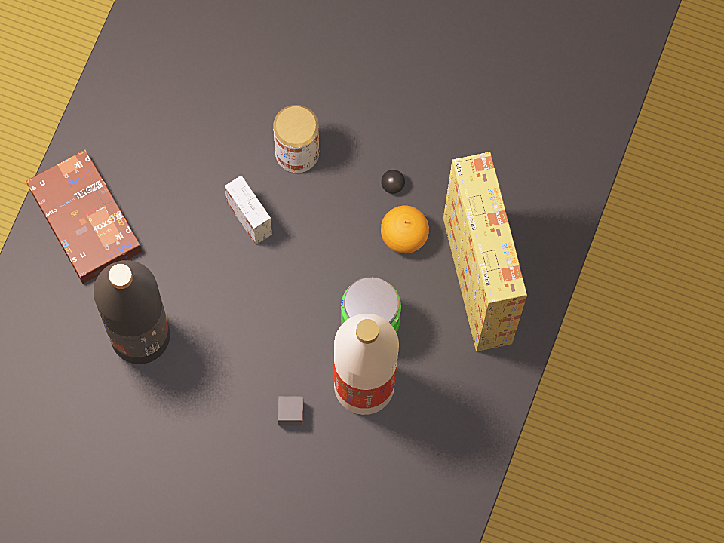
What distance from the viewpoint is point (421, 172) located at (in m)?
3.260

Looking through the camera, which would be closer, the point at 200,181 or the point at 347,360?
the point at 347,360

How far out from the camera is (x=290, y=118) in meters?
3.151

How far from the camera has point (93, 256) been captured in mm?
3177

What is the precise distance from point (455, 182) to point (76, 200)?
0.586 metres

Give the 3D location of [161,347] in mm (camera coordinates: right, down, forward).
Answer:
(-290, 110, 3144)

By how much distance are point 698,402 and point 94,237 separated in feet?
4.480

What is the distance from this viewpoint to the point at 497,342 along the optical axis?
10.355 ft

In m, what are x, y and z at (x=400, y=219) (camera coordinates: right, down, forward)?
(0.057, -0.076, 3.169)

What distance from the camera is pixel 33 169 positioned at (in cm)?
415.8

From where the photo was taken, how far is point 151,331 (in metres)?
3.034

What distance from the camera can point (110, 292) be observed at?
2.914 metres

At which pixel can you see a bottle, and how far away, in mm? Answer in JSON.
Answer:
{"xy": [132, 311], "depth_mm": 2934}

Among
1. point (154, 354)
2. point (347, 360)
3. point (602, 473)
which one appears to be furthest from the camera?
point (602, 473)

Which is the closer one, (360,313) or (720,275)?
(360,313)

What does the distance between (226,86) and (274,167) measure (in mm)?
151

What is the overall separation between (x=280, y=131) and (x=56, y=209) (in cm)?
35.4

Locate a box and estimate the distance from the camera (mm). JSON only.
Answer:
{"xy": [84, 216], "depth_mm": 3194}

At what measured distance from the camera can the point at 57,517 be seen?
310.3cm
